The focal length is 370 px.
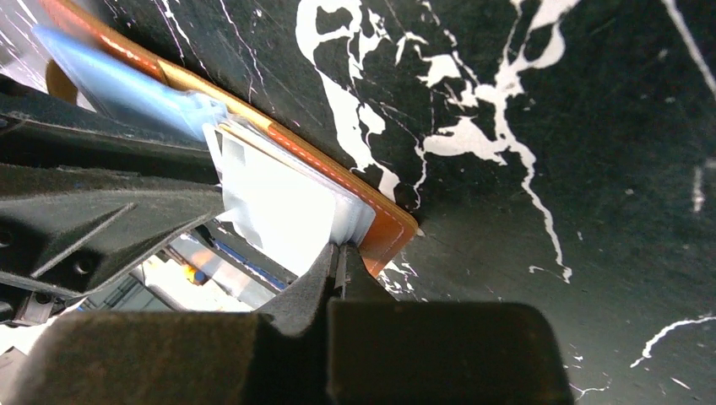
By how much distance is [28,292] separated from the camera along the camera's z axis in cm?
14.8

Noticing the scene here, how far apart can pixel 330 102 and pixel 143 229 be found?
0.336ft

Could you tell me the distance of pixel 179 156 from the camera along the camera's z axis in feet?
0.469

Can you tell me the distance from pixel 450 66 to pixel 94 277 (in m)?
0.165

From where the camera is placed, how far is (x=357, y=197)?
12.1cm

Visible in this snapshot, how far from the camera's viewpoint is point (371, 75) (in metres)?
0.079

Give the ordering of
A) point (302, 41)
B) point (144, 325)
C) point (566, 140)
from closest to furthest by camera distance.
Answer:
point (144, 325), point (566, 140), point (302, 41)

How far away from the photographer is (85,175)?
0.125 metres

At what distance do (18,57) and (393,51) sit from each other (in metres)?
0.339

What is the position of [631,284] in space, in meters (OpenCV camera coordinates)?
(0.061, 0.017, 0.081)

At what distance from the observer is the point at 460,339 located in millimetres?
32

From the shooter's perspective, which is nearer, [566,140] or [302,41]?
[566,140]

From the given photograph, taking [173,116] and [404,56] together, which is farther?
[173,116]

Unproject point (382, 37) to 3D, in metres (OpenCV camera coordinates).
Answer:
(0.005, -0.033, 0.070)

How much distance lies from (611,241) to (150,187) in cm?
14.0

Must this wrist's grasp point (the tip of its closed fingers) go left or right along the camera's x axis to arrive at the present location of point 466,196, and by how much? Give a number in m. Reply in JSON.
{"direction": "right", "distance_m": 0.035}

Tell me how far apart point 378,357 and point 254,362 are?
0.044 ft

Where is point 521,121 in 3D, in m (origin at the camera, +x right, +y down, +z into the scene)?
(0.030, -0.015, 0.066)

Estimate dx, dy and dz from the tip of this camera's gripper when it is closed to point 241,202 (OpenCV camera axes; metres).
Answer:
(-0.042, -0.019, 0.008)

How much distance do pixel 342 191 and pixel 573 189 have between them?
0.228ft

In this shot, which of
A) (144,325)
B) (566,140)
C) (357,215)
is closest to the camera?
(144,325)

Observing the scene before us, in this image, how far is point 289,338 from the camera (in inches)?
1.71

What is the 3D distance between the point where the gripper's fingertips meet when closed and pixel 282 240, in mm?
37

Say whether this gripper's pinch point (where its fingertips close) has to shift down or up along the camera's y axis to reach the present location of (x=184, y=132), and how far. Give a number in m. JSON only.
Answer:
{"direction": "up", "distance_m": 0.047}

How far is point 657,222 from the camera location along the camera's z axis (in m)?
0.065

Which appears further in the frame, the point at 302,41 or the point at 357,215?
the point at 357,215

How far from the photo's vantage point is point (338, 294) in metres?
0.089
